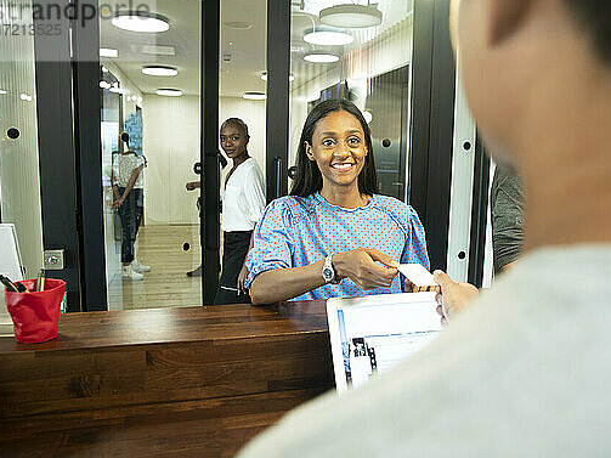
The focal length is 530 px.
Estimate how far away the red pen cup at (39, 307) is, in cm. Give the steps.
Opposite edges: (34, 279), (34, 343)
Real size across the view ≈ 13.5 cm
Apparent size = 343 − 279 = 64 px
Depth = focal length × real size ÷ apparent size = 530 × 13.5 ÷ 64 = 111.8 cm
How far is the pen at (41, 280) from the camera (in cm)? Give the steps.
Opposite edges: (41, 268), (40, 291)
Real size across the view ≈ 5.0 cm
Apparent size = √((41 − 40)² + (291 − 268)²) = 23 px
Depth = focal length × real size ÷ apparent size = 530 × 5.0 ÷ 23 = 115.2 cm
